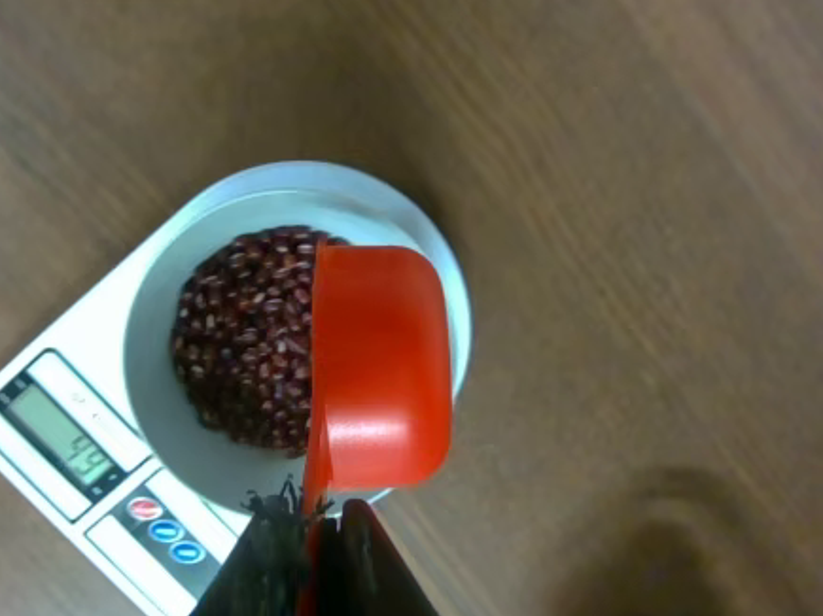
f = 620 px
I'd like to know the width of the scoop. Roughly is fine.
The scoop: about 3 centimetres.
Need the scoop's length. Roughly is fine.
It's about 5 centimetres long.
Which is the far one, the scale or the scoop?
It's the scale.
